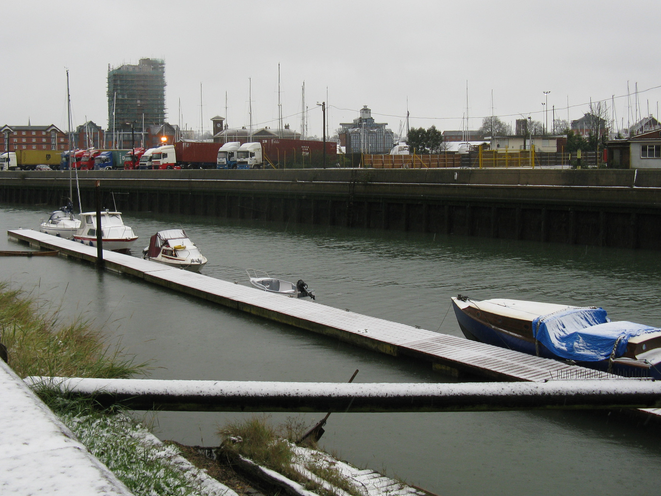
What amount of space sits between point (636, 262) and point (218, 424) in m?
28.1

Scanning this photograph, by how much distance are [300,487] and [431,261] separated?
2624 cm

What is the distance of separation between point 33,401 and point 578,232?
39.3 metres

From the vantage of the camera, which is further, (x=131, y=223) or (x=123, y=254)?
(x=131, y=223)

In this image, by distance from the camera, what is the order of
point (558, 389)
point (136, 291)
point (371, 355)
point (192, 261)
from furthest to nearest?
point (192, 261) > point (136, 291) > point (371, 355) > point (558, 389)

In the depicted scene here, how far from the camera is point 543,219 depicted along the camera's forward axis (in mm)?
39407

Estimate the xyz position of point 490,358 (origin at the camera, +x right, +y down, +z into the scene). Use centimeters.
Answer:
(329, 228, 1361)

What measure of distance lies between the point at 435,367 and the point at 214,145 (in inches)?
2622

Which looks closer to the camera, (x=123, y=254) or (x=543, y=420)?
(x=543, y=420)

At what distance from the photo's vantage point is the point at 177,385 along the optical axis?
2.95m

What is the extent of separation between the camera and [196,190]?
6139cm

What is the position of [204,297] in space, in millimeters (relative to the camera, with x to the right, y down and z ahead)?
(-4013, 1565, 20618)

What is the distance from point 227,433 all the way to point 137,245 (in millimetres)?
33108

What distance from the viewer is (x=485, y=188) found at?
41.9 m

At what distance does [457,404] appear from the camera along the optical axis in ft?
9.65

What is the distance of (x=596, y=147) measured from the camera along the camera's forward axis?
75.9 metres

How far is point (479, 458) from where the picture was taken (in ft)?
32.6

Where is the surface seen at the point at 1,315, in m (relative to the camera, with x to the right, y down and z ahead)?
(-6.34, 1.29, 12.35)

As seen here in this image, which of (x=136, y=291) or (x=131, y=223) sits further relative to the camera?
(x=131, y=223)

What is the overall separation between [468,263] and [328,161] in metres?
47.4

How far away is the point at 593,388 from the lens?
9.92 feet

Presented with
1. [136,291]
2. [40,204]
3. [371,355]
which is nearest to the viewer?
[371,355]

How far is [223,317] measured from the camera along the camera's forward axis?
18.5 metres
